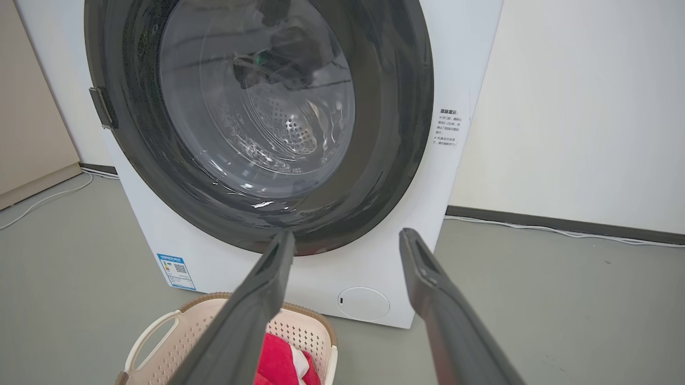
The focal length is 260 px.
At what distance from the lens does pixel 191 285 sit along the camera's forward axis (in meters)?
0.648

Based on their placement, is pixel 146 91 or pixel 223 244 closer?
pixel 146 91

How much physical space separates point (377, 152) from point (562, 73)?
0.739m

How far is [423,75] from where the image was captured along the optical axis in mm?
280

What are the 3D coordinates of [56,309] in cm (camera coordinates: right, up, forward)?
(-72.6, -29.8, 62.3)

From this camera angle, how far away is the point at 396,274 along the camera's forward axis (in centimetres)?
49.3

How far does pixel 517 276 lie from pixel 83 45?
1090 mm

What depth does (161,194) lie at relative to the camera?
0.456 m

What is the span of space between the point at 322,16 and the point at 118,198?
1.202 meters

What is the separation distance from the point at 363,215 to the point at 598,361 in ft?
2.180

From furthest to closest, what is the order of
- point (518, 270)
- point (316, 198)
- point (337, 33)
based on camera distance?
point (518, 270) > point (316, 198) > point (337, 33)

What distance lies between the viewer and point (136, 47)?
34.8 cm

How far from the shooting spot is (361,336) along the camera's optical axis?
58.8 centimetres

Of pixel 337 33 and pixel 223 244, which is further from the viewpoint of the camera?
pixel 223 244

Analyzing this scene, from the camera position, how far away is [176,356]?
0.448 metres

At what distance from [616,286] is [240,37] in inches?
44.73

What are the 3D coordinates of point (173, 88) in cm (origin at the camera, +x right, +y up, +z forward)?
(-26.1, 16.3, 39.9)

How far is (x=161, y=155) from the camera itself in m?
0.433

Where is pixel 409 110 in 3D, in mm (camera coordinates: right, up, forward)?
(79, 95, 302)

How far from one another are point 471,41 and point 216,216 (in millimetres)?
457

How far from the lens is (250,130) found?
0.441 metres

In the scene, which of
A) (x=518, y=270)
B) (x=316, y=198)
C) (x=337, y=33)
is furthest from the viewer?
(x=518, y=270)

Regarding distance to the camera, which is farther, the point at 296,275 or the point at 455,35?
the point at 296,275
